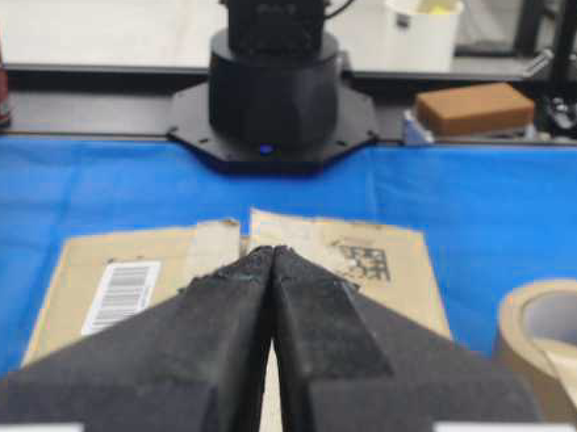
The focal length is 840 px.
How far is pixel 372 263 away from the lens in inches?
16.69

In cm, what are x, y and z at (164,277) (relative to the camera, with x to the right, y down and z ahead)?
(-6.1, 3.0, 40.9)

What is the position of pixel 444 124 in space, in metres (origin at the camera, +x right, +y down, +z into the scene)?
(0.147, -0.087, 0.794)

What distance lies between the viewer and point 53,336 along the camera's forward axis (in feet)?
1.216

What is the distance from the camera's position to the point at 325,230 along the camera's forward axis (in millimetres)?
450

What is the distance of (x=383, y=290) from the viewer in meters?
0.403

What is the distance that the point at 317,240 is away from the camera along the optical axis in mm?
440

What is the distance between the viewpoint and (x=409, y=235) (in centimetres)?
44.8

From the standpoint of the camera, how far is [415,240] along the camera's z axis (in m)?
0.444

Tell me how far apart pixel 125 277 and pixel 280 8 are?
36.5 cm

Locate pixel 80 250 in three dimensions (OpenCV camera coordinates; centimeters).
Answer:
(-10.8, 1.8, 43.3)

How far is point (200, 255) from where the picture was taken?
42.3 cm

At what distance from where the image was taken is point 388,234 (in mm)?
449
